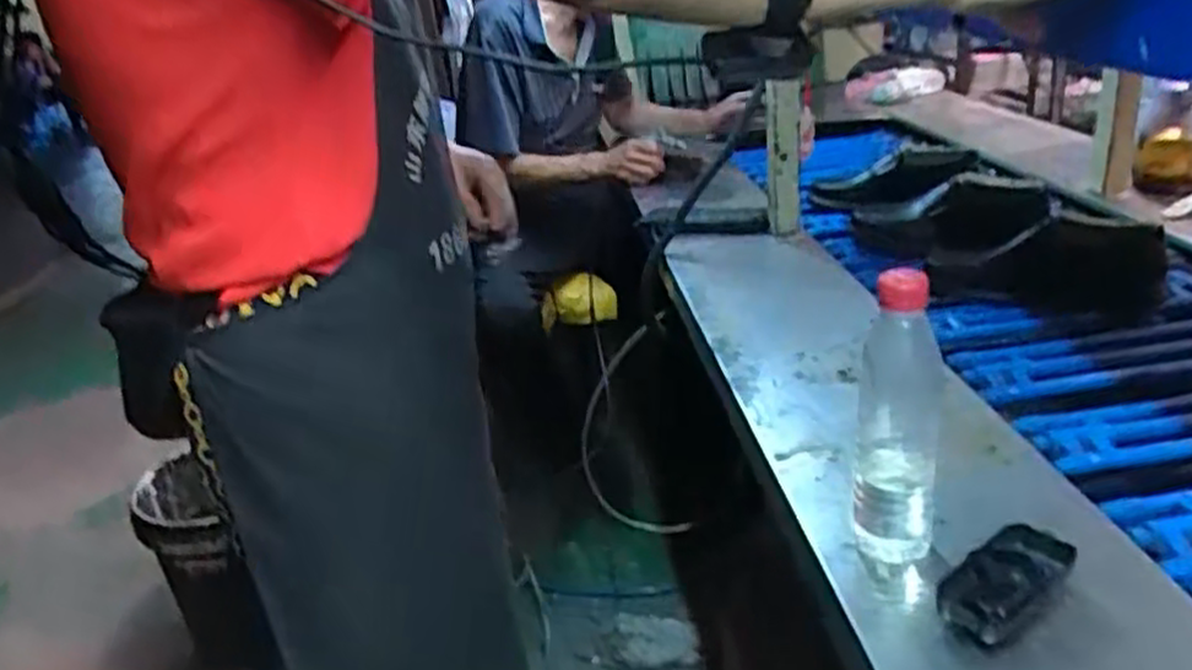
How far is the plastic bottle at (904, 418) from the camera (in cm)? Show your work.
Opposite edges: (910, 267), (884, 599)
Physical span: about 24.5 cm
Apparent span = sqrt((910 - 884)^2 + (599 - 267)^2) = 333 px
Focal length: about 860 px
Depth = focal length * physical span / apparent span = 860 * 24.5 / 333 = 63.3 cm
